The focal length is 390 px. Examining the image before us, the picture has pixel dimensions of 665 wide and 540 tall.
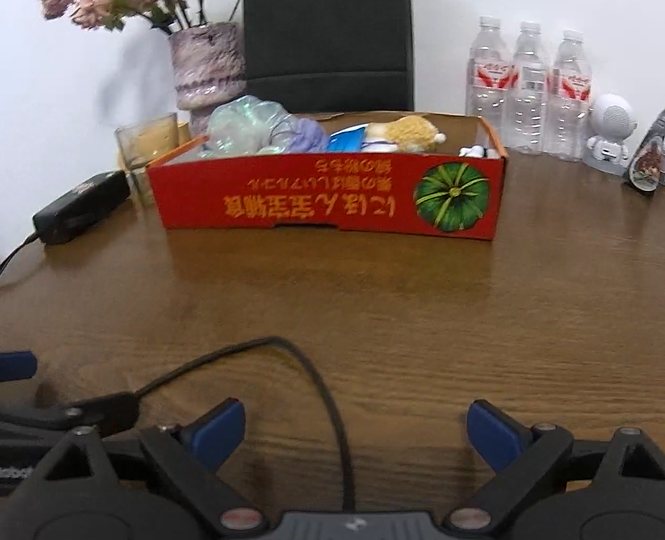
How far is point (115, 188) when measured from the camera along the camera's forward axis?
470 millimetres

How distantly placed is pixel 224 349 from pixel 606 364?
219 millimetres

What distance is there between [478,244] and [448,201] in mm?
43

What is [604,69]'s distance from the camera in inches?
18.34

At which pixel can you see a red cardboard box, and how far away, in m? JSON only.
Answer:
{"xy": [331, 192], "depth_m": 0.312}

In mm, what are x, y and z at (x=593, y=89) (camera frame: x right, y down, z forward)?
(422, -315, 489)

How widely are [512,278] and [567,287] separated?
0.042m

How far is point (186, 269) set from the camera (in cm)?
30.0

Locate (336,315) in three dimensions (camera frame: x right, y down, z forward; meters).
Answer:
(0.002, 0.028, 0.235)

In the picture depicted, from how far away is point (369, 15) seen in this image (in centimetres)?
45.9

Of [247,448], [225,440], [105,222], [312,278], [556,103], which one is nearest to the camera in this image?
[225,440]

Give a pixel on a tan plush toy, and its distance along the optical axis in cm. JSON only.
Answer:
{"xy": [404, 132], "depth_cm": 43.0}

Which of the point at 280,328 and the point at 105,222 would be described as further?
the point at 105,222

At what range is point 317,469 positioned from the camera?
146 millimetres

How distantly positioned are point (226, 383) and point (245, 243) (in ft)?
0.518

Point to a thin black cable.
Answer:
(318, 381)

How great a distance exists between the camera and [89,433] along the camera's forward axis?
2.96 inches

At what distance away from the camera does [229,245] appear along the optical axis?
329 mm

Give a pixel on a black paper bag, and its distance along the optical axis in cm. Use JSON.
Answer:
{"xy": [328, 35], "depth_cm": 49.0}

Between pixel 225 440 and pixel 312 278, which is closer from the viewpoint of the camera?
pixel 225 440

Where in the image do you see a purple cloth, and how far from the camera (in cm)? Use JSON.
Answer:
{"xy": [305, 137], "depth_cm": 39.6}

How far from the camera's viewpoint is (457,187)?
0.924 ft
